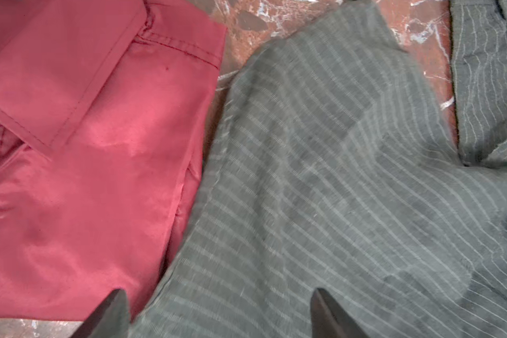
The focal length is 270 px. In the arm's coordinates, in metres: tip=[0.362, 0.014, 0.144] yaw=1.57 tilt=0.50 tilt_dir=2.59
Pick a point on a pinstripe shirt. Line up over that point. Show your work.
Pinstripe shirt: pixel (356, 203)
Spot straight below the gripper: (175, 220)
Gap right in the picture: about 0.177 m
Gap up in the picture: about -0.003 m
Picture right, in the arm's axes = (cos(yaw), sin(yaw)) = (cos(1.57), sin(1.57)) = (0.001, 1.000)
Picture up, in the arm's axes = (-sin(yaw), cos(yaw)) = (-1.000, 0.001)
Move = gap right * picture right + gap up * picture up = 0.177 * (0.001, 1.000) + (-0.003) * (-1.000, 0.001) = (0.003, 0.177) m
Target = tip + move = (0.362, 0.014) + (0.003, 0.177) = (0.365, 0.191) m
Distance to move = sqrt(0.003^2 + 0.177^2) = 0.177 m
Lined up before the move (within 0.02 m)? 0.177 >= 0.02, so no
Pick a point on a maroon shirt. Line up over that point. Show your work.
Maroon shirt: pixel (24, 120)
Spot straight below the gripper: (175, 220)
Gap right in the picture: about -0.088 m
Gap up in the picture: about 0.065 m
Picture right, in the arm's axes = (cos(yaw), sin(yaw)) = (cos(1.57), sin(1.57)) = (0.001, 1.000)
Picture up, in the arm's axes = (-sin(yaw), cos(yaw)) = (-1.000, 0.001)
Move = gap right * picture right + gap up * picture up = -0.088 * (0.001, 1.000) + 0.065 * (-1.000, 0.001) = (-0.065, -0.088) m
Target = tip + move = (0.362, 0.014) + (-0.065, -0.088) = (0.297, -0.074) m
Distance to move = sqrt((-0.065)^2 + (-0.088)^2) = 0.109 m
Lined up before the move (within 0.02 m)? 0.109 >= 0.02, so no
